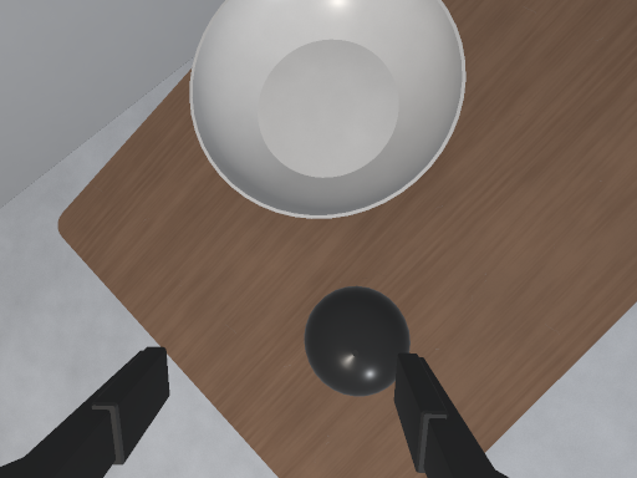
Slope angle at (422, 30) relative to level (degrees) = 50
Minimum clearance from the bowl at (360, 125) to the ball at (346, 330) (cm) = 4.5
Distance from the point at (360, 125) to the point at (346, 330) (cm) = 15.0
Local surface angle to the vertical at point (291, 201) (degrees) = 42
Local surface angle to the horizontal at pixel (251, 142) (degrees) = 33
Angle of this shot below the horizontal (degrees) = 82
